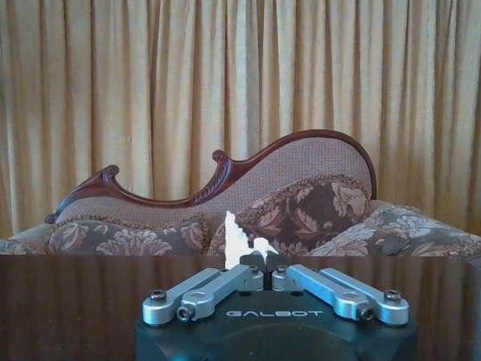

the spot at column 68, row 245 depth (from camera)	1.53 m
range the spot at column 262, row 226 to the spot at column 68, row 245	0.85 m
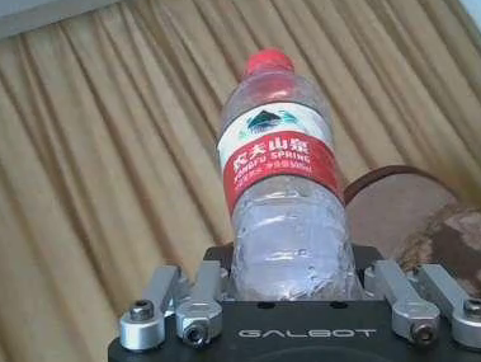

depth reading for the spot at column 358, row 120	2.51 m
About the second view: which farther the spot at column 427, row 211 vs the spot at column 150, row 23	the spot at column 150, row 23
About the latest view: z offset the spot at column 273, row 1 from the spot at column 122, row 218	0.44 m
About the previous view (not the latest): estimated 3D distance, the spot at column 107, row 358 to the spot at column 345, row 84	2.30 m
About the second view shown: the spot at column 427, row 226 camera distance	1.56 m
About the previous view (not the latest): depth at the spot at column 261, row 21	2.28 m
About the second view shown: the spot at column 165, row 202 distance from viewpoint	2.19 m
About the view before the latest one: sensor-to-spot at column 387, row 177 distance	2.38 m
